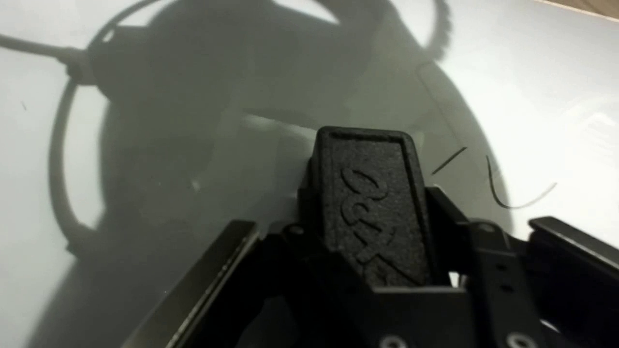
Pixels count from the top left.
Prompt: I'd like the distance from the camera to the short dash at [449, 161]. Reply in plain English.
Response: Somewhere near 0.231 metres.

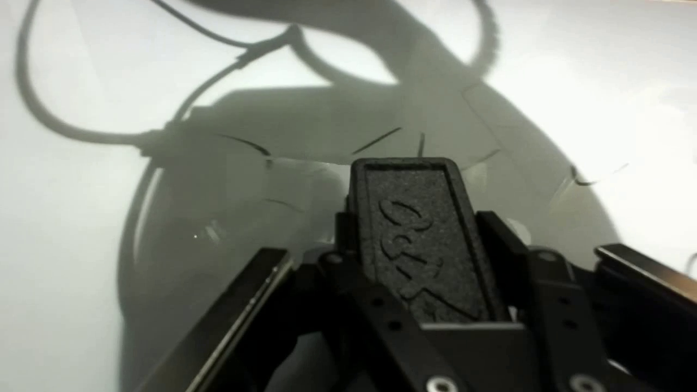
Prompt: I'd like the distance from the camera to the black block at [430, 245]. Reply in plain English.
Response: Somewhere near 0.146 metres.

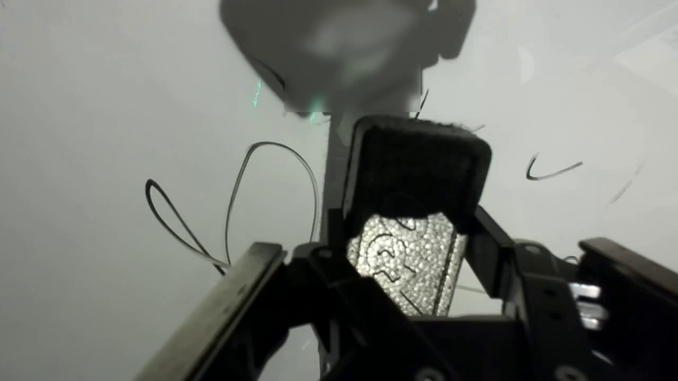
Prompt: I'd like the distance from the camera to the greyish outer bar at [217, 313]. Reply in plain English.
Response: Somewhere near 0.094 metres.

